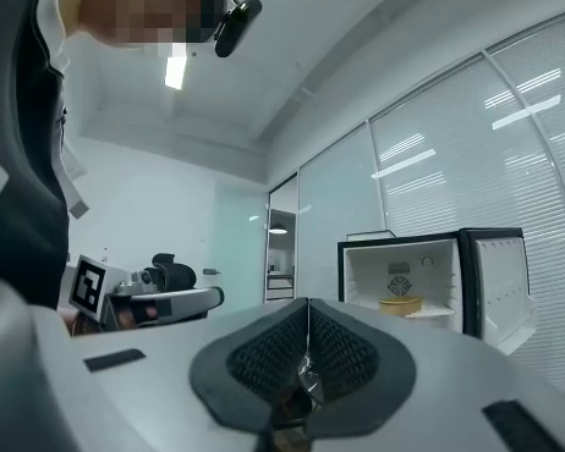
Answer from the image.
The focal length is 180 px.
**Can you tell if the fridge @ (431, 277) is more than 0.4 meters away from the camera? (Y/N)**
Y

**Can you tell if the spot at (378, 141) is more than 3.1 meters away from the camera? (Y/N)**
N

**Can you tell if the low yellow container @ (400, 304) is more than 0.2 meters away from the camera? (Y/N)**
Y

